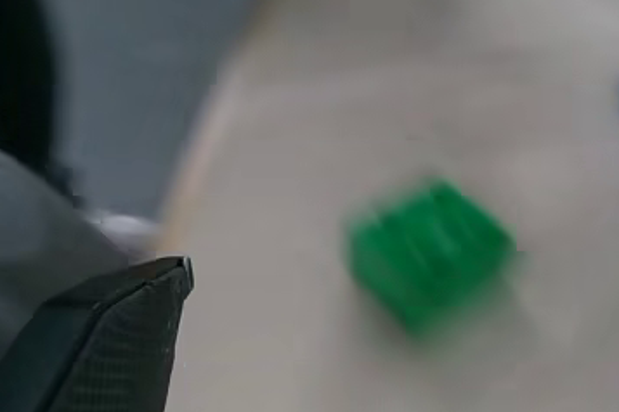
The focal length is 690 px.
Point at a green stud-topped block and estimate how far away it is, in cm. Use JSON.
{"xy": [427, 250], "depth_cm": 18.2}
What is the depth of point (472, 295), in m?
0.19
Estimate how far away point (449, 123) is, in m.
0.24
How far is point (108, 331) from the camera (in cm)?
7.3
